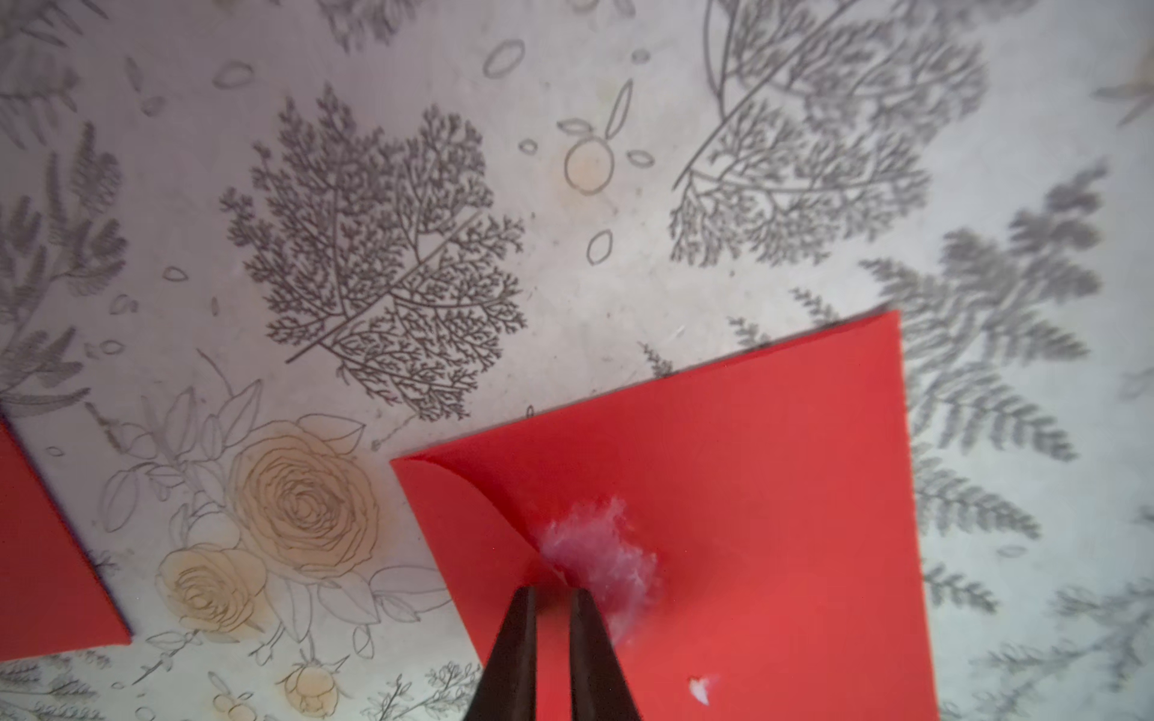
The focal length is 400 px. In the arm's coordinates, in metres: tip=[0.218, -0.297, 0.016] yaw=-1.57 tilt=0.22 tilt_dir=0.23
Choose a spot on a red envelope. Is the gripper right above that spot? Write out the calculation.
Red envelope: pixel (719, 500)
Spot straight below the gripper: (564, 590)
Gap right in the image ≈ 0.035 m
Gap up in the image ≈ 0.023 m
Image right, in the arm's axes = (cos(yaw), sin(yaw)) = (cos(-1.57), sin(-1.57)) = (0.001, -1.000)
Image up, in the arm's axes = (-sin(yaw), cos(yaw)) = (1.000, 0.001)
Move = gap right × image right + gap up × image up = 0.035 × (0.001, -1.000) + 0.023 × (1.000, 0.001) = (0.023, -0.035) m
Target = tip + move = (0.218, -0.297) + (0.023, -0.035) = (0.241, -0.332) m
Length of the move = √(0.023² + (-0.035)²) = 0.042 m
Lined up (within 0.02 m)? 0.042 ≥ 0.02, so no
